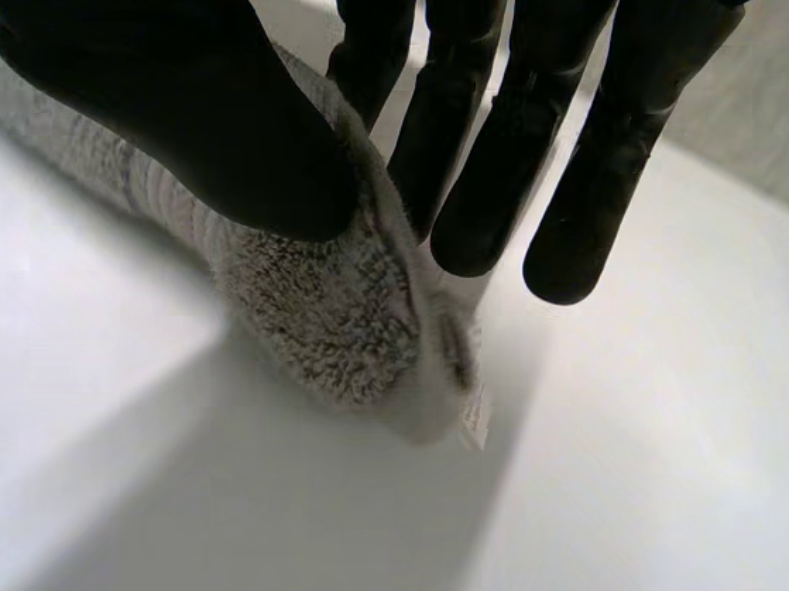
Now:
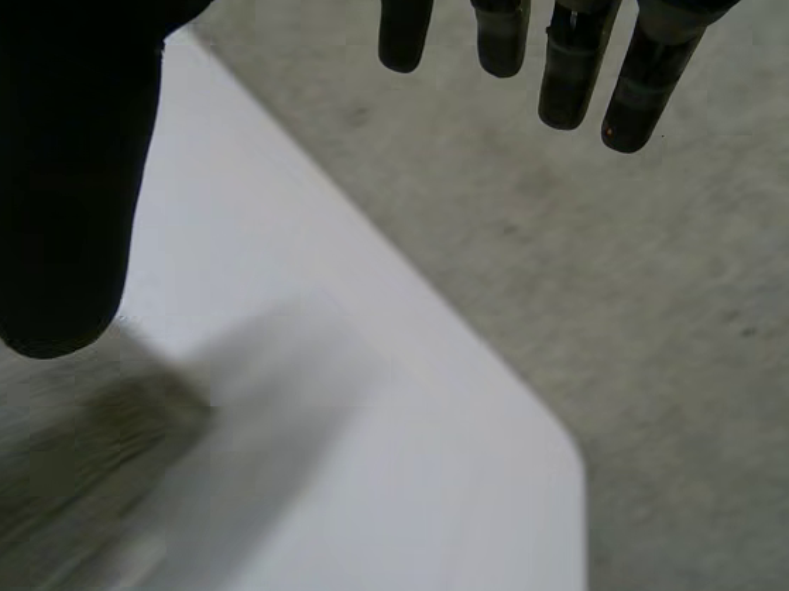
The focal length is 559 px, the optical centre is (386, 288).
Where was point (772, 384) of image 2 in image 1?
out of view
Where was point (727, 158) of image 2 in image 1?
out of view
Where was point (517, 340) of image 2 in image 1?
[753, 156]
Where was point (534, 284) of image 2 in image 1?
[761, 92]
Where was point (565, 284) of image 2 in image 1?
out of view
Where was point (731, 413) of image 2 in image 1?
out of view
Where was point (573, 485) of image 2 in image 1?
out of view
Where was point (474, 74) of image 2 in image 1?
out of view
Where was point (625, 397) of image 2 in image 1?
out of view
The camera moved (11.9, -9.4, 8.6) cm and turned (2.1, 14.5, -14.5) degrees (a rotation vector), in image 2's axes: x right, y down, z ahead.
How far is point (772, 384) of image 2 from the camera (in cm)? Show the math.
In image 1: out of view, so can't triangulate
Depth ≈ 54.7 cm
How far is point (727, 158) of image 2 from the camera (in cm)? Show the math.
In image 1: out of view, so can't triangulate
Depth ≈ 50.1 cm
